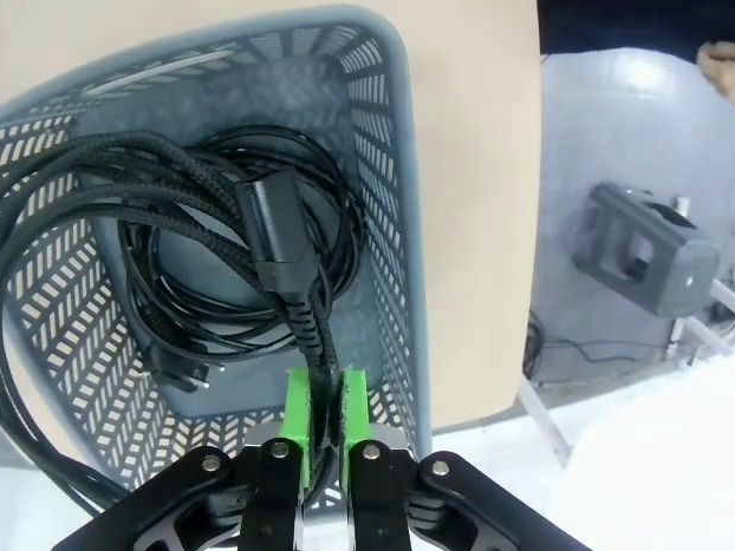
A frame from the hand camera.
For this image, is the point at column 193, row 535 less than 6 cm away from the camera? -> No.
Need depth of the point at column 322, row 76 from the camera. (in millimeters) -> It's roughly 256 mm from the lens.
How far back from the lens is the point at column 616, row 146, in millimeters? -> The depth is 1188 mm.
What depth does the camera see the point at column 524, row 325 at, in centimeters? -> Somewhere near 37.5 cm.
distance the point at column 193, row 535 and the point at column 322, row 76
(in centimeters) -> They're about 25.7 cm apart.
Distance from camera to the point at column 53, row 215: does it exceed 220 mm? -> No.
